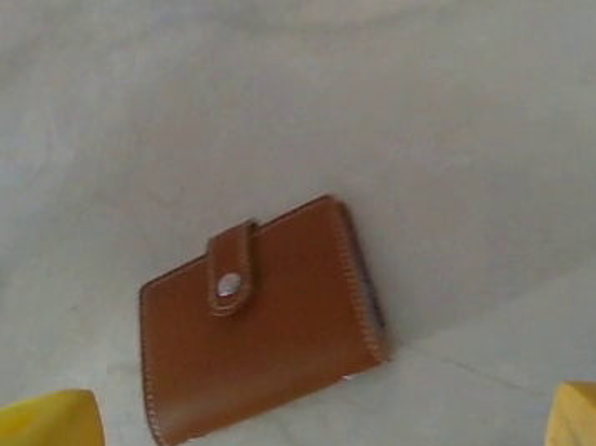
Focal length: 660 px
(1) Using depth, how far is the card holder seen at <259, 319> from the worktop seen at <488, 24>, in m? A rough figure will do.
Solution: approximately 0.16m
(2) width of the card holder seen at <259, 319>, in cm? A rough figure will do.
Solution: approximately 11cm
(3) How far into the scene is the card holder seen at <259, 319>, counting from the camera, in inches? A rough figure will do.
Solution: approximately 10in
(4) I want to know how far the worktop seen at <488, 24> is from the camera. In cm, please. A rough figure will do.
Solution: approximately 29cm
